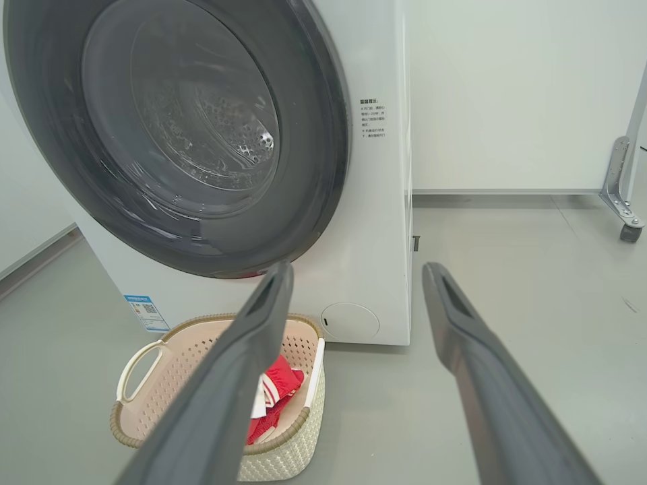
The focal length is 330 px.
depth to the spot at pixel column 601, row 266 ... 728mm
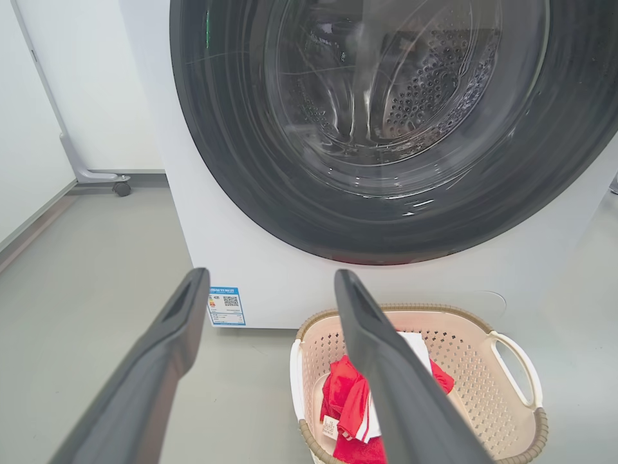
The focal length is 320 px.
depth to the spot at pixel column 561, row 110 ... 330mm
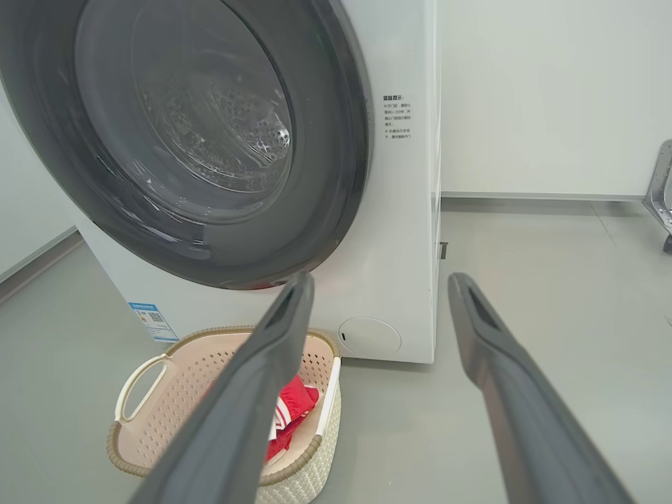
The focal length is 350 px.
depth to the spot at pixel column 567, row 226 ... 885mm
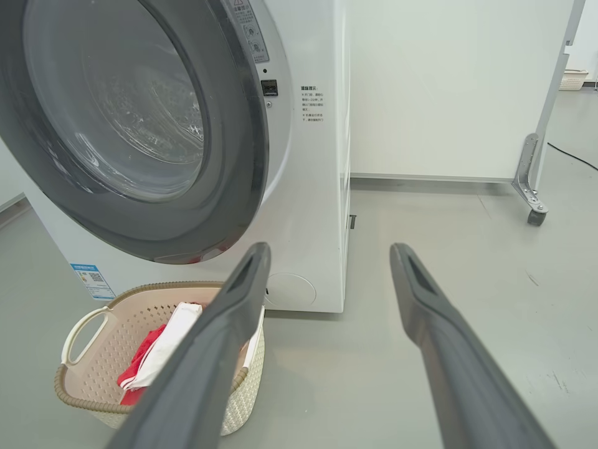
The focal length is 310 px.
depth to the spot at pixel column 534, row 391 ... 476mm
